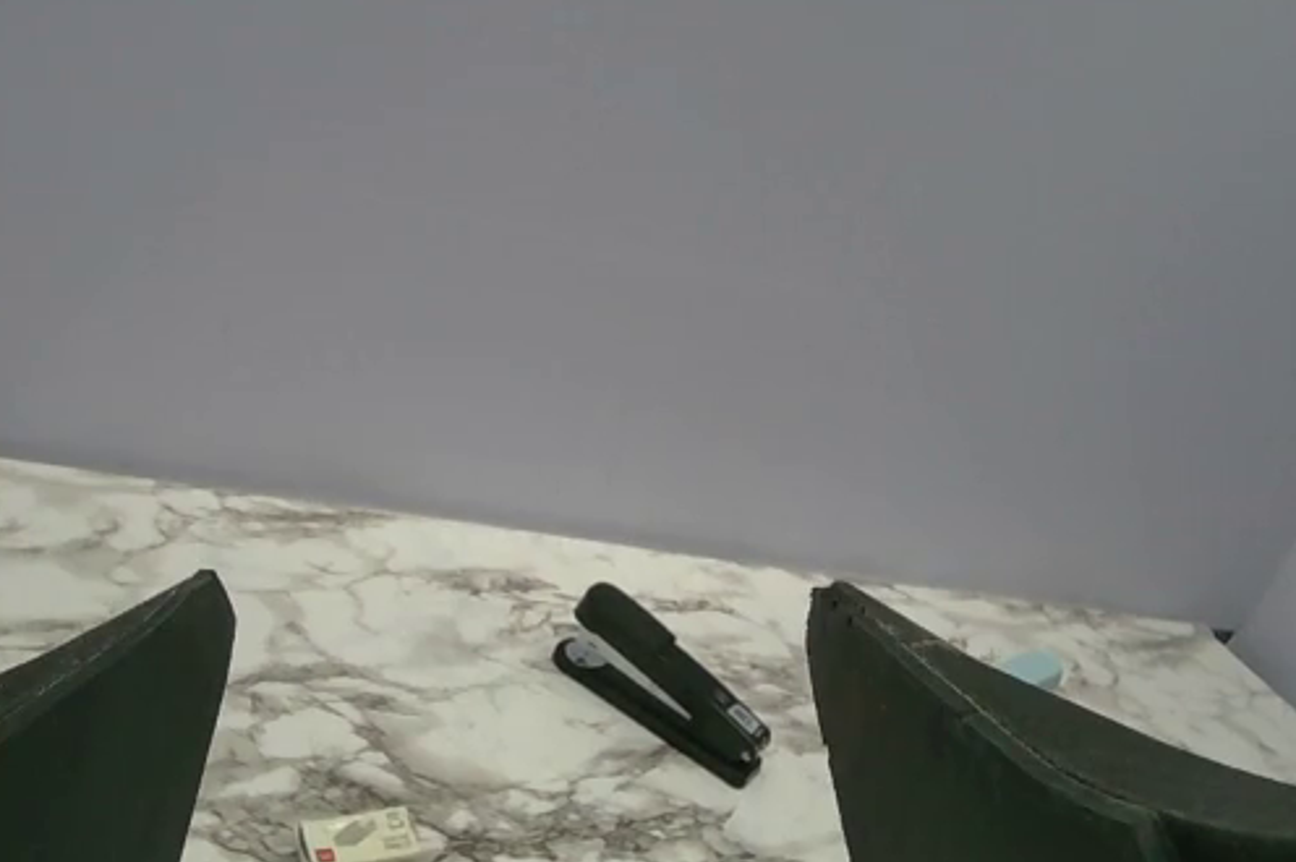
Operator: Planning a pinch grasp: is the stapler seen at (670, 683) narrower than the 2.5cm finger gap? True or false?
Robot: False.
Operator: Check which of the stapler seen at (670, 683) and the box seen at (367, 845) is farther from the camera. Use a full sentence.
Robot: Between the stapler seen at (670, 683) and the box seen at (367, 845), the object deeper in the scene is the stapler.
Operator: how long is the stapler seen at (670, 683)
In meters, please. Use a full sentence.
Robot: The estimate for the length of the stapler seen at (670, 683) is 0.139m.
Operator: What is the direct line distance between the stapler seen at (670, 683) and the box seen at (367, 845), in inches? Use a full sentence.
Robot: The box seen at (367, 845) lies at a distance from the stapler seen at (670, 683) of about 8.5in.
